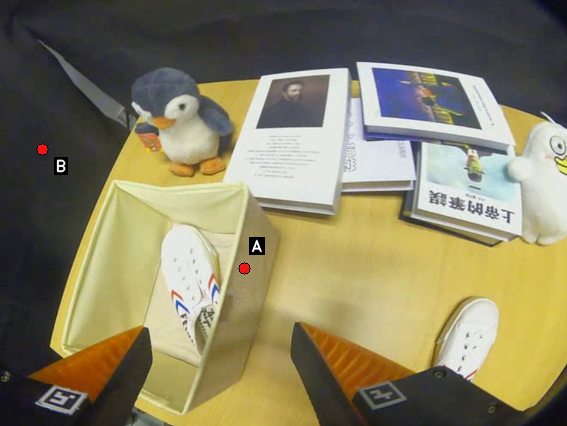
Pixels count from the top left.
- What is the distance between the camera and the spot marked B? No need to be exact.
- approx. 65 centimeters
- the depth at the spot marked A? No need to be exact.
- approx. 28 centimeters
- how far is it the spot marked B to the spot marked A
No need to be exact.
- approx. 88 centimeters
